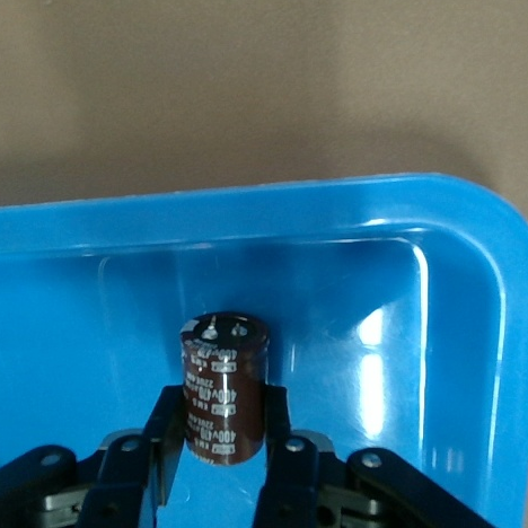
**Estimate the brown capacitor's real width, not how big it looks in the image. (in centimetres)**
2.6 cm

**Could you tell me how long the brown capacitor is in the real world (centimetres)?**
5.1 cm

